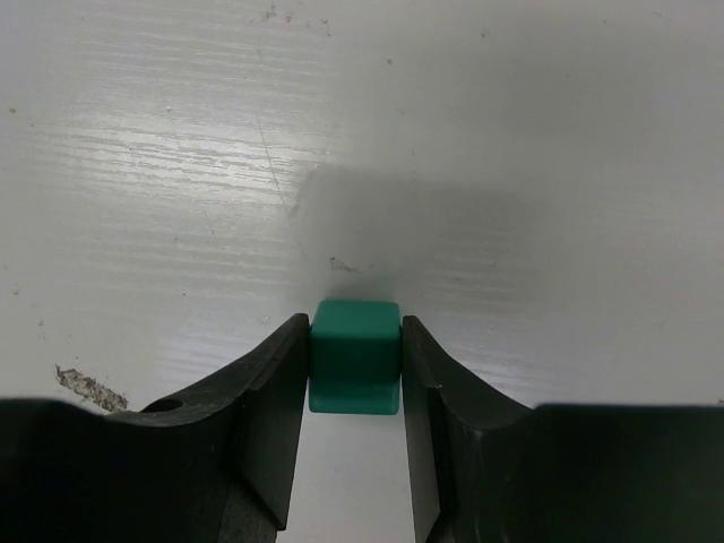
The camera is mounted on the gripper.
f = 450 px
Depth of the teal green wood block at <355, 353> from the viewer? A rough figure will do. Reply in plain English.
=> The teal green wood block at <355, 353> sits 137 millimeters from the camera.
how far away is pixel <50, 156> from the camera in this shot
A rough figure will do. Reply in plain English.
=> From where the picture was taken, pixel <50, 156> is about 151 millimeters away.
please estimate depth for pixel <154, 208>
A rough figure will do. Reply in plain English.
=> The estimated depth of pixel <154, 208> from the camera is 157 millimeters.
How far is pixel <298, 499> to the teal green wood block at <355, 353>? A rough figure will do. Reply in plain English.
=> Measured point to point, pixel <298, 499> and the teal green wood block at <355, 353> are 99 millimeters apart.
